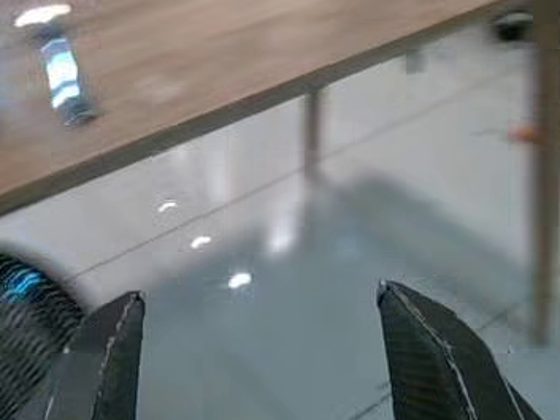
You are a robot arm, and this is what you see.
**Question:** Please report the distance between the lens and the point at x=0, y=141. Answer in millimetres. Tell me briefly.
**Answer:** Approximately 311 millimetres.

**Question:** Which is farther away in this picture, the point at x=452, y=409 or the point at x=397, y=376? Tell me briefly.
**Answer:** That would be the point at x=397, y=376.

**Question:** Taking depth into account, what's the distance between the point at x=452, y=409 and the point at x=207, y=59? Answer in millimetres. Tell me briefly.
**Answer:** That's roughly 323 millimetres.

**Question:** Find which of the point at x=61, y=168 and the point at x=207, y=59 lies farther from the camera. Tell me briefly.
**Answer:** That would be the point at x=207, y=59.

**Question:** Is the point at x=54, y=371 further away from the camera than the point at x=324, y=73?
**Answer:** No

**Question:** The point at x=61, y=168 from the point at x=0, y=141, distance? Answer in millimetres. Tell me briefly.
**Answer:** I'd say 41 millimetres.

